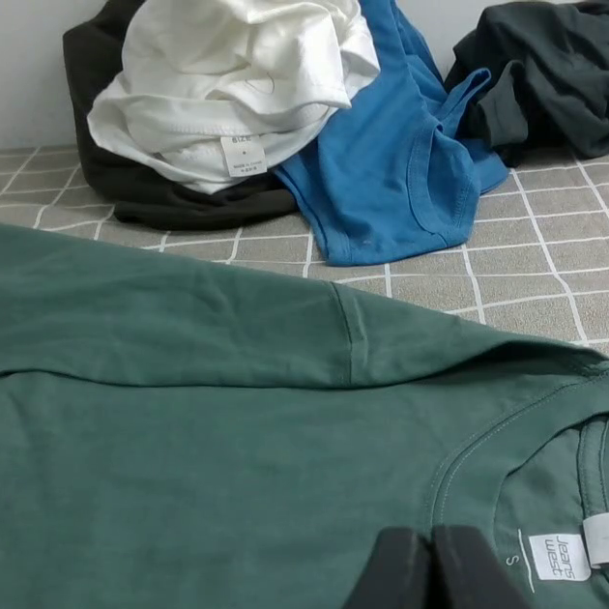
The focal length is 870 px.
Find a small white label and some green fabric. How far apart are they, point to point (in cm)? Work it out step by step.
Small white label: pixel (561, 562), depth ~ 31.4 cm
Green fabric: pixel (105, 438), depth ~ 39.6 cm
Gap in the image plane ~ 19.4 cm
Depth gap = 39.6 - 31.4 = 8.2 cm
Straight-line distance = sqrt(gap in the image plane**2 + depth gap**2) = sqrt(19.4**2 + 8.2**2) = 21.1 cm
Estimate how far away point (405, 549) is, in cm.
10.7
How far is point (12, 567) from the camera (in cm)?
33.2
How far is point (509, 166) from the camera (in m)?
0.629
